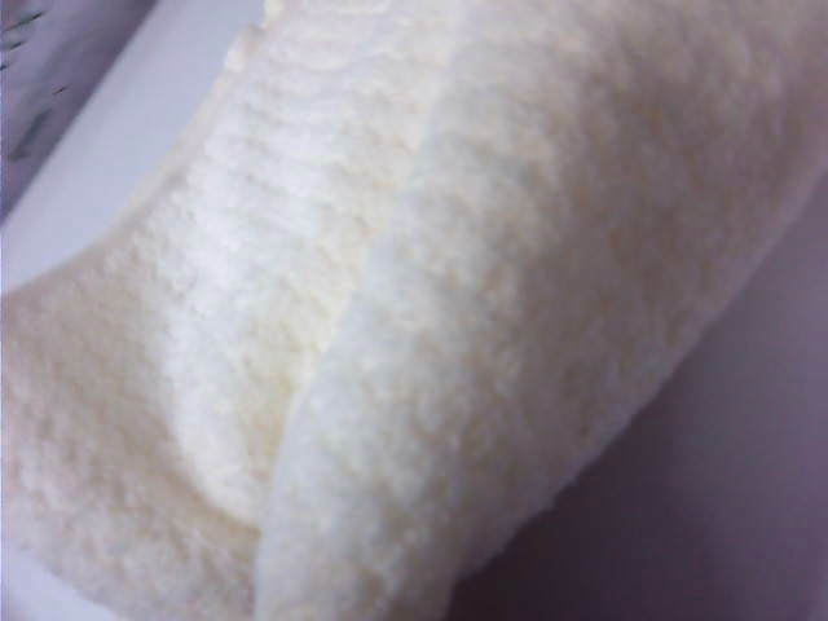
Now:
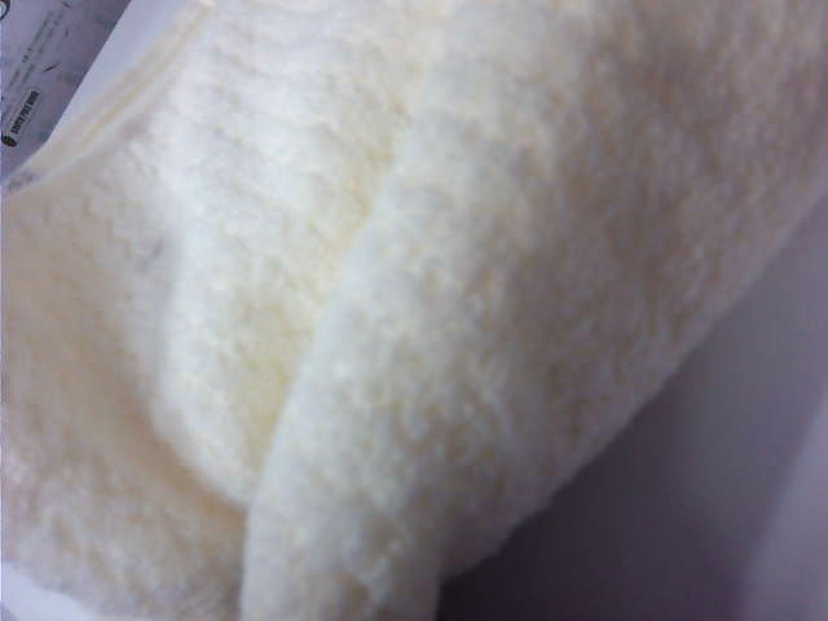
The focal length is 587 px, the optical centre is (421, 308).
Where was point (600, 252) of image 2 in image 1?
moved
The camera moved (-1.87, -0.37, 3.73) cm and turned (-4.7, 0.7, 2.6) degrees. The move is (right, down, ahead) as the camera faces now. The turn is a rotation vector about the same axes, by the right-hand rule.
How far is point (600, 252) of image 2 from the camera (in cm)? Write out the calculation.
Same point in image 1: it moved, so can't triangulate
Depth by eye ≈ 9.9 cm
